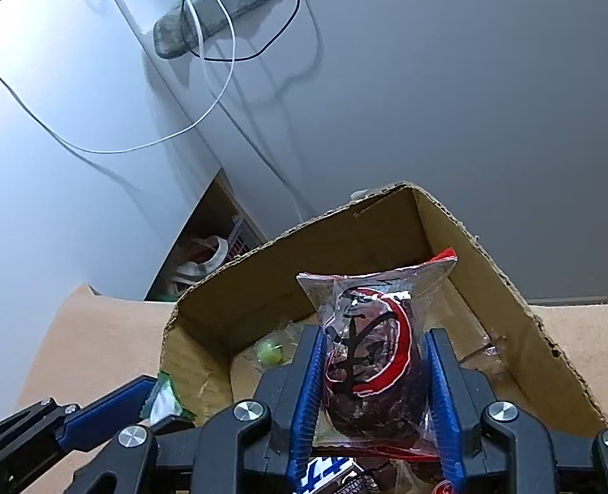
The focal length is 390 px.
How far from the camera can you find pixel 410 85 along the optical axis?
498mm

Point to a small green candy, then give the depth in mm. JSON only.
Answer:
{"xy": [271, 351], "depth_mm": 228}

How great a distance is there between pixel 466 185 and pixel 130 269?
57.1 centimetres

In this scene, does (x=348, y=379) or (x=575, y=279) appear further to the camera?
(x=575, y=279)

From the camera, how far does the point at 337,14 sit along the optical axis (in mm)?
453

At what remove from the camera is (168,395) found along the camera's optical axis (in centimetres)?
15.1

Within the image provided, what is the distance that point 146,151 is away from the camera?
0.612 meters

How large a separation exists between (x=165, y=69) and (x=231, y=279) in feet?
1.820

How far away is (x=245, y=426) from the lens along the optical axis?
7.6 centimetres

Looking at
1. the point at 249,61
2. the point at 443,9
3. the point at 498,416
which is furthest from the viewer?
the point at 249,61

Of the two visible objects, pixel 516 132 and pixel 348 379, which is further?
pixel 516 132

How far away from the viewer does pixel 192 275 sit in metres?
0.795

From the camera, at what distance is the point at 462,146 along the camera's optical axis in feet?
1.781

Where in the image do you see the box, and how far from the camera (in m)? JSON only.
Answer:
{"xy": [516, 339], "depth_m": 0.144}

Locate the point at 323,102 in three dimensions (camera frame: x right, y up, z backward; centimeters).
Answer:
(2.5, 22.6, -57.4)

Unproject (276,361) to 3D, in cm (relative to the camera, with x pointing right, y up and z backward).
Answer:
(-1.8, -6.9, -22.7)

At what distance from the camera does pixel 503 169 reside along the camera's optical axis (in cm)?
54.4

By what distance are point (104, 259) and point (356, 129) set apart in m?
0.447
